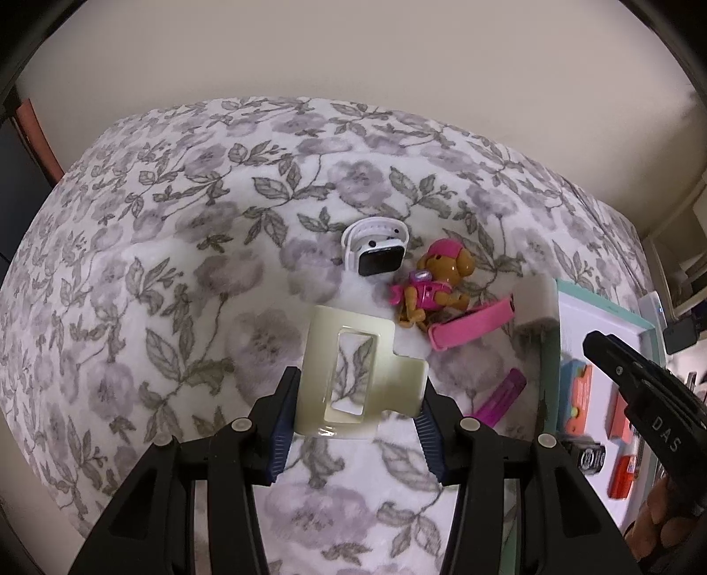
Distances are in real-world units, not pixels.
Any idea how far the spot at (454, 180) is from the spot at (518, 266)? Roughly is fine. ~122 mm
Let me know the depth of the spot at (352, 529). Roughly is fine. ~142 mm
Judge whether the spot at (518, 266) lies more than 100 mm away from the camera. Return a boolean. True
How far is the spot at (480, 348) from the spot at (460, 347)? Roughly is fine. ~18 mm
